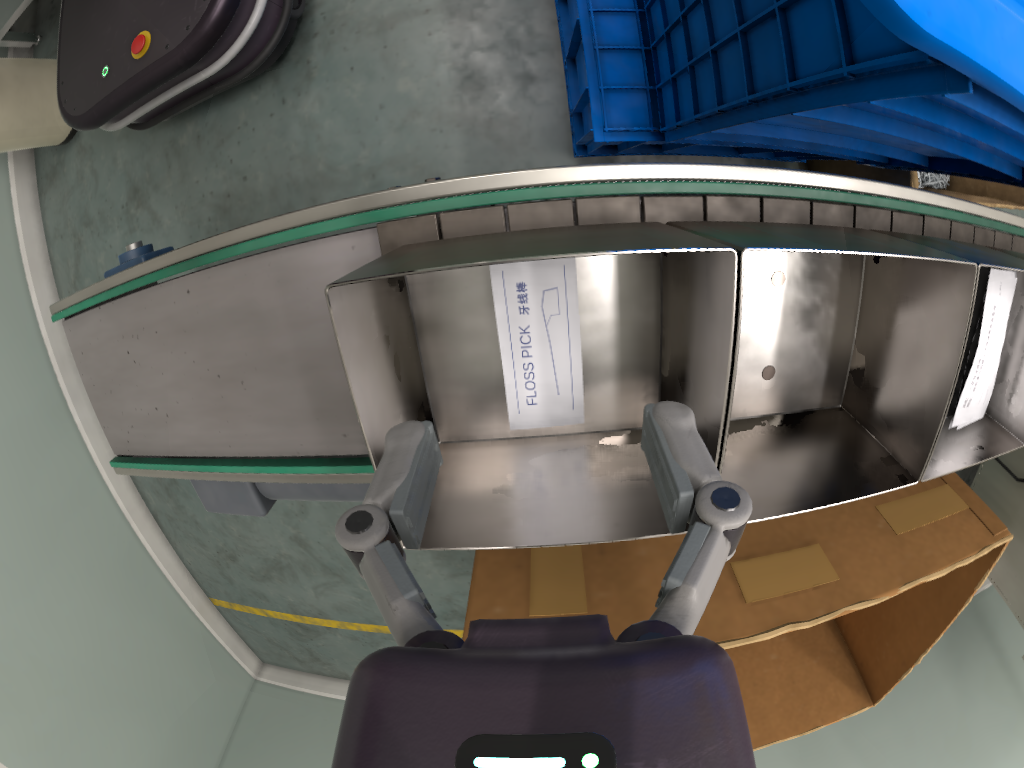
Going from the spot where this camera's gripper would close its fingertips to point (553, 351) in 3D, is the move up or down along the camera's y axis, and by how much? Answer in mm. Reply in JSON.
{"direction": "up", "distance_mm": 36}

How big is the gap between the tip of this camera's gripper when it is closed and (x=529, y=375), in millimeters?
149

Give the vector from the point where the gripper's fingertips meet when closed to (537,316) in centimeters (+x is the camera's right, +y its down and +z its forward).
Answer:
(0.7, -5.5, 13.0)

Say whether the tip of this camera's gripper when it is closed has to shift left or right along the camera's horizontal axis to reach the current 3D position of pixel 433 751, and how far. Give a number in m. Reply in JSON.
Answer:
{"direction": "left", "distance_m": 0.017}

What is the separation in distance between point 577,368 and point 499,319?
5.5cm

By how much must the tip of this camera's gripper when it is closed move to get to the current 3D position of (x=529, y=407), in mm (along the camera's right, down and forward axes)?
(3, -2, 156)

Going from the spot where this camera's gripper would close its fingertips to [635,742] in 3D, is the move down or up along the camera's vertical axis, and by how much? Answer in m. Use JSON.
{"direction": "down", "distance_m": 0.026}

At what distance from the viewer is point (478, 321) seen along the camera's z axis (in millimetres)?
255

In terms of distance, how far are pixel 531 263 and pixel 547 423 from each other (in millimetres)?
102

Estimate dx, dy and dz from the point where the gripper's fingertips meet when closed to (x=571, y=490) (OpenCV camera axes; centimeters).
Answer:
(2.5, 4.2, 11.5)

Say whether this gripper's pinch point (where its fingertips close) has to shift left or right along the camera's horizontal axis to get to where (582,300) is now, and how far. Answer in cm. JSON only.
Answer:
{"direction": "right", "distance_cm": 3.3}

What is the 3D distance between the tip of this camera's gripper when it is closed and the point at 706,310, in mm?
105

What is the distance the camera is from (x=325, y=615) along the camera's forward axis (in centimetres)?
129.4

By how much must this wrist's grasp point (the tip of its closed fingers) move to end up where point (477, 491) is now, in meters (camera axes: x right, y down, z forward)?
(-0.027, 0.044, 0.124)

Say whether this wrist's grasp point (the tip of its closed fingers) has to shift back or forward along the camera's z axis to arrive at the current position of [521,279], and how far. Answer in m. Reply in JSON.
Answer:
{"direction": "forward", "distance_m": 0.121}

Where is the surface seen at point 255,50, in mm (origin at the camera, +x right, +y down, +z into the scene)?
(-429, -558, 494)

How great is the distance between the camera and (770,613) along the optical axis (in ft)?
0.936

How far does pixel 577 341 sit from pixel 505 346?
0.043 metres

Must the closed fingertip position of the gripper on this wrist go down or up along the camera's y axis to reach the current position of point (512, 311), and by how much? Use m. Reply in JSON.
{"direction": "up", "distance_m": 0.058}

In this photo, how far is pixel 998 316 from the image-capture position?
6.32 inches
